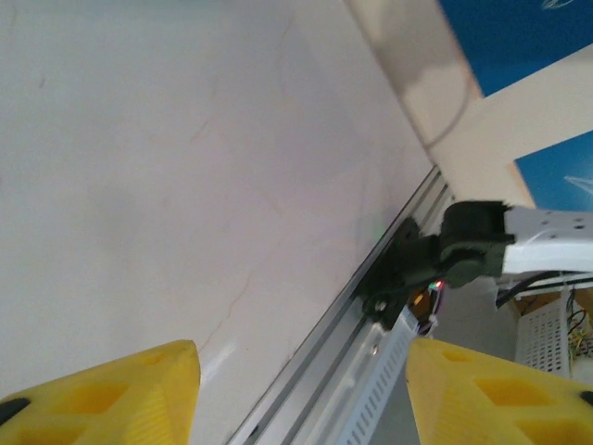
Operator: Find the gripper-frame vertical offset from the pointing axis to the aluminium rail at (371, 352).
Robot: 242 mm down
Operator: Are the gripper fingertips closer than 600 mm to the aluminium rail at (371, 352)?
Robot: yes
